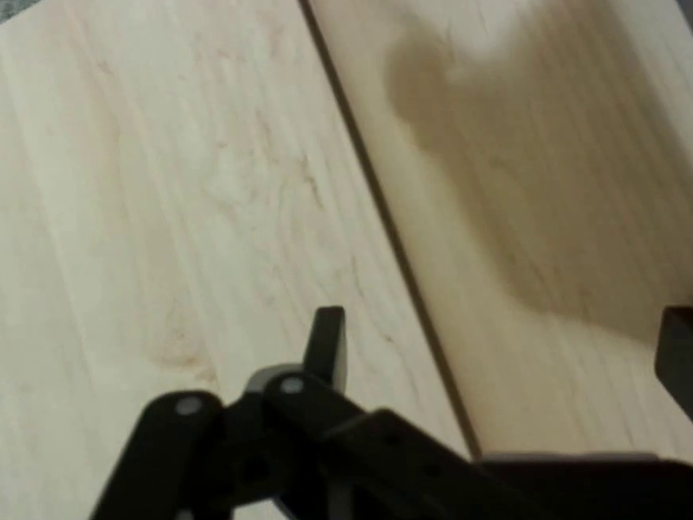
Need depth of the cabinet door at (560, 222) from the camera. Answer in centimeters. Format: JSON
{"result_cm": 34.5}

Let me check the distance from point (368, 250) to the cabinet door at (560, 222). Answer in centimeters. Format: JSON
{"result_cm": 12.2}

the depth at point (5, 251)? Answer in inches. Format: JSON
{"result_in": 18.2}

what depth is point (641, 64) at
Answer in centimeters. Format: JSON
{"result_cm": 34.0}

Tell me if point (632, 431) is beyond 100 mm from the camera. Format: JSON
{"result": true}

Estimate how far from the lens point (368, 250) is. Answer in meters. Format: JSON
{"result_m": 0.379}

